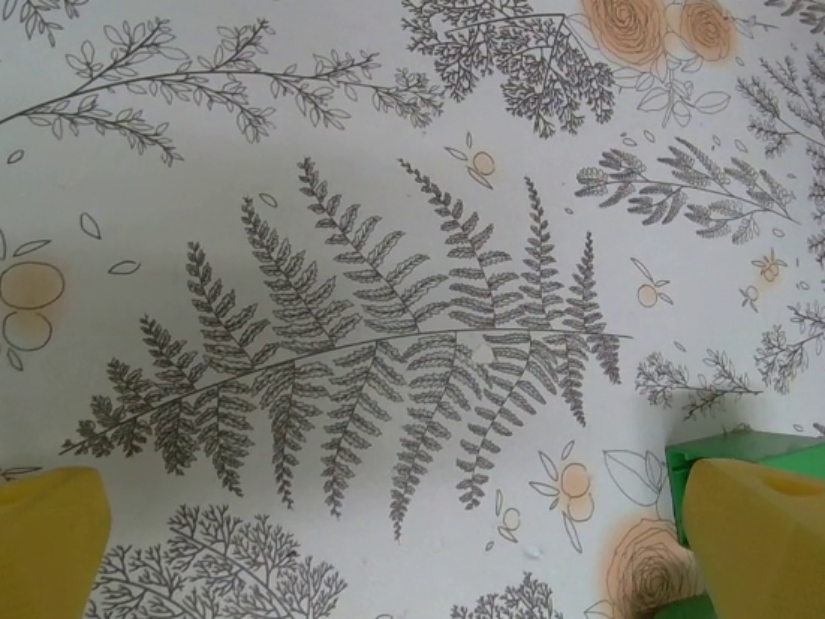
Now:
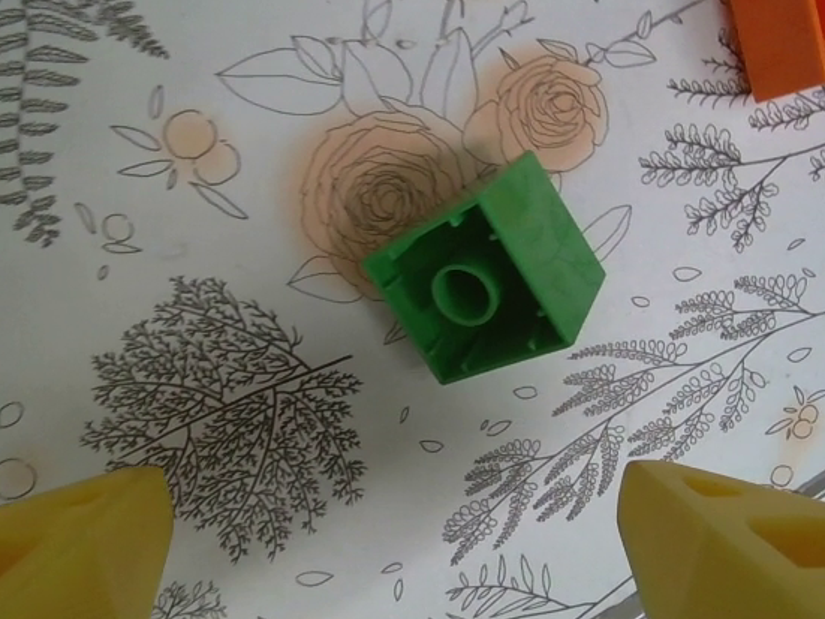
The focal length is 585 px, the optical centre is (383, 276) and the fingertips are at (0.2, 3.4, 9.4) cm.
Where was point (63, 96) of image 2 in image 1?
[523, 417]
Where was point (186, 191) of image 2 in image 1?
[558, 515]
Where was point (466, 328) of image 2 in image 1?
out of view
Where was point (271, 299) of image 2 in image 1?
out of view
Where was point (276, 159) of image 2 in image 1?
[611, 522]
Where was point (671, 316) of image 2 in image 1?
out of view
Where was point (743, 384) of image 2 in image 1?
out of view
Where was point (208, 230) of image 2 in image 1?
[558, 549]
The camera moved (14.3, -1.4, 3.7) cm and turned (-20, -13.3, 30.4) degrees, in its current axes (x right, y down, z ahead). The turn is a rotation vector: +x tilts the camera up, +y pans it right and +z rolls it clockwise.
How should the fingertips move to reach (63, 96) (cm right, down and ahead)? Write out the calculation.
Match in image 1: (523, 417)
Lens distortion: small
Corrected for the turn = (523, 417) rotated by (20, 13.3, -30.4) degrees = (676, 85)
Shift in x = 676 - 63 = 613 px
Pixels from centre = 676 - 383 = 293 px
Depth = (focal length * move right - pixels from centre * move ahead) / shift = (585 * 14.3 - 293 * 3.7) / 613 = (8365.5 - 1084.1) / 613 = 7281.4 / 613 = 11.9 cm
Right of the camera = (x - centre x) * depth / focal length = (63 - 383) * 11.9 / 585 = -6.5 cm
Down from the camera = (y - centre y) * depth / focal length = (96 - 276) * 11.9 / 585 = -3.7 cm
From the fingertips = (right, down, depth) - fingertips = (-6.5, -3.7, 11.9) - (0.2, 3.4, 9.4) = (-6.7, -7.1, 2.5) cm
Between the fingers? no
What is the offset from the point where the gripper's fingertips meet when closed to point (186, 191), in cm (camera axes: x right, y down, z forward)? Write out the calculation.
Match in image 1: (558, 515)
Lens distortion: small
Corrected for the turn = (558, 515) rotated by (20, 13.3, -30.4) degrees = (755, 158)
Shift in x = 755 - 186 = 569 px
Pixels from centre = 755 - 383 = 372 px
Depth = (focal length * move right - pixels from centre * move ahead) / shift = (585 * 14.3 - 372 * 3.7) / 569 = (8365.5 - 1376.4) / 569 = 6989.1 / 569 = 12.3 cm
Right of the camera = (x - centre x) * depth / focal length = (186 - 383) * 12.3 / 585 = -4.1 cm
Down from the camera = (y - centre y) * depth / focal length = (191 - 276) * 12.3 / 585 = -1.8 cm
From the fingertips = (right, down, depth) - fingertips = (-4.1, -1.8, 12.3) - (0.2, 3.4, 9.4) = (-4.3, -5.2, 2.9) cm
Between the fingers? no
